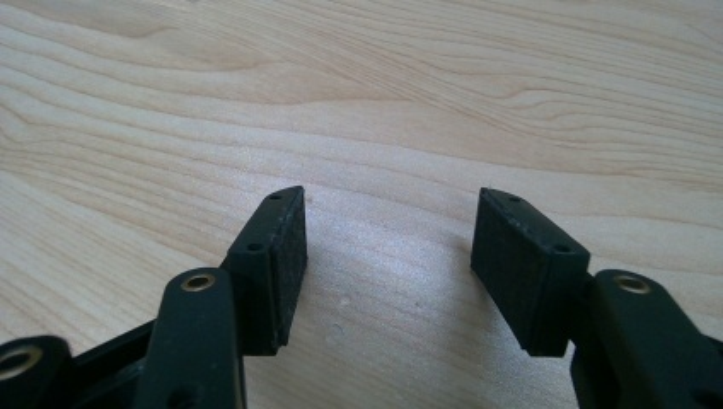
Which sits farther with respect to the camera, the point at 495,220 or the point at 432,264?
the point at 432,264

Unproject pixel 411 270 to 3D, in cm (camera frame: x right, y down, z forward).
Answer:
(1.5, 2.0, 11.1)

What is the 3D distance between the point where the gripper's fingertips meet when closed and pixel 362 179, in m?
0.022

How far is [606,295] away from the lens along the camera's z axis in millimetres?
62

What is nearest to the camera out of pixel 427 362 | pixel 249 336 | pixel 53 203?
pixel 249 336

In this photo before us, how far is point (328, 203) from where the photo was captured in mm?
122

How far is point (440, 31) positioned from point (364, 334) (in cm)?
13.2

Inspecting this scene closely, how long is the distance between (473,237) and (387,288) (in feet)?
0.103

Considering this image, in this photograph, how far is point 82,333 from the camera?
0.337 feet

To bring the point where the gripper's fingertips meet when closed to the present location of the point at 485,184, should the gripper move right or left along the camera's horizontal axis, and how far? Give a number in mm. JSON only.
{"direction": "right", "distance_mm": 33}

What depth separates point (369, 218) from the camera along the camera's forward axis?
0.119 meters

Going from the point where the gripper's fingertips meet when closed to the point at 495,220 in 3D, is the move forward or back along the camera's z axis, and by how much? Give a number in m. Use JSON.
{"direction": "back", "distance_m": 0.027}

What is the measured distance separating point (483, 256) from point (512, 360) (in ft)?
0.098

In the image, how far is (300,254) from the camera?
94 mm

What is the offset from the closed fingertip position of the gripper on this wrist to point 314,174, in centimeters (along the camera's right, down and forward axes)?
(-2.5, -1.7, 1.5)

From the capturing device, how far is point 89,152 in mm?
132

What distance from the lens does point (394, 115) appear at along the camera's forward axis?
139 millimetres

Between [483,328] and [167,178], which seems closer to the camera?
[483,328]

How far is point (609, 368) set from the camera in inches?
2.36

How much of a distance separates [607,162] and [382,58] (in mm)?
94

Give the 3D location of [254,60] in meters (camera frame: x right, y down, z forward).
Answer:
(-0.044, -0.060, 0.154)

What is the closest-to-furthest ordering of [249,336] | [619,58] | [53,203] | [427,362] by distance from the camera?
[249,336]
[427,362]
[53,203]
[619,58]

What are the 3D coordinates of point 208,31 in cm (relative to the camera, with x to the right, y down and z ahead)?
(-6.7, -7.6, 16.2)

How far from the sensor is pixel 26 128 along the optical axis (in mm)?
137

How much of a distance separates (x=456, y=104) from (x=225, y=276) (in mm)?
110

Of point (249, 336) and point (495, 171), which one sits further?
point (495, 171)

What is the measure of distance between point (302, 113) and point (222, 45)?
0.054 meters
